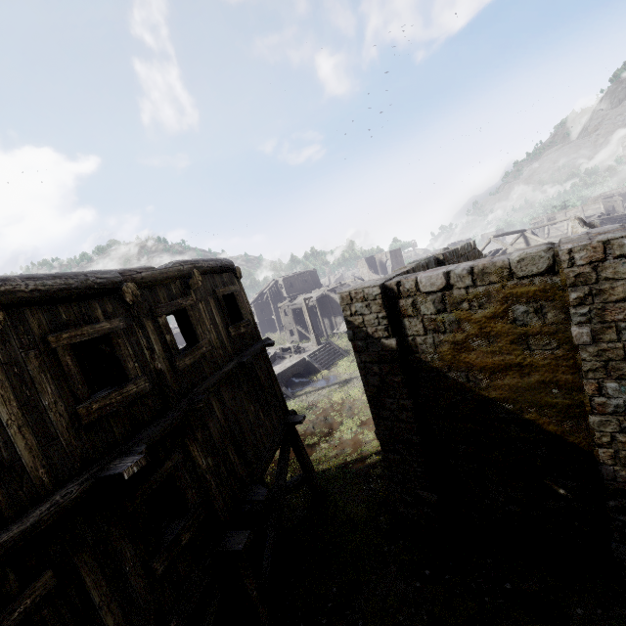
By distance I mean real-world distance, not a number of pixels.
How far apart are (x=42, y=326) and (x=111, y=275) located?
5.12 feet

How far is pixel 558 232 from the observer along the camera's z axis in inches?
1959

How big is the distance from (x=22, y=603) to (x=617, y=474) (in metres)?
8.89

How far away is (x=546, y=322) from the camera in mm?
5852

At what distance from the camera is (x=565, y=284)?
5.26 metres

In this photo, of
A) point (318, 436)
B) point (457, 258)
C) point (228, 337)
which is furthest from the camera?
point (318, 436)

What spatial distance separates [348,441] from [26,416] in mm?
14637

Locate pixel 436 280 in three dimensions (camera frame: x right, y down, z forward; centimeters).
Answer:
(270, -72, 683)

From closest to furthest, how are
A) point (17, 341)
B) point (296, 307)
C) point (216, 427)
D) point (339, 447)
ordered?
point (17, 341), point (216, 427), point (339, 447), point (296, 307)

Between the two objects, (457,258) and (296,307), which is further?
(296,307)

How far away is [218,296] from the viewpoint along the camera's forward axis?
8797 millimetres

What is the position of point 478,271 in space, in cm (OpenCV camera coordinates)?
(334, -84, 631)

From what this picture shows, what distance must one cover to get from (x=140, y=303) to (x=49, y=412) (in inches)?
99.5

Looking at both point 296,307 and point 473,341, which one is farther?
point 296,307

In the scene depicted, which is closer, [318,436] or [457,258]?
[457,258]

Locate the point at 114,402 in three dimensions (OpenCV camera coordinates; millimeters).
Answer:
(-3243, 1465, 5125)

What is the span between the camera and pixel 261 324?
5525 cm

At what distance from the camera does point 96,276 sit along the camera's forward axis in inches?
218

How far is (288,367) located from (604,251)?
22524 mm

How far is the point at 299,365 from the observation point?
2673 cm

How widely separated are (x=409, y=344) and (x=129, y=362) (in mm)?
6060

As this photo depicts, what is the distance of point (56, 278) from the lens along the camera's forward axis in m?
4.89

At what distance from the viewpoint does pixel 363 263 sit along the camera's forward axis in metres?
56.9
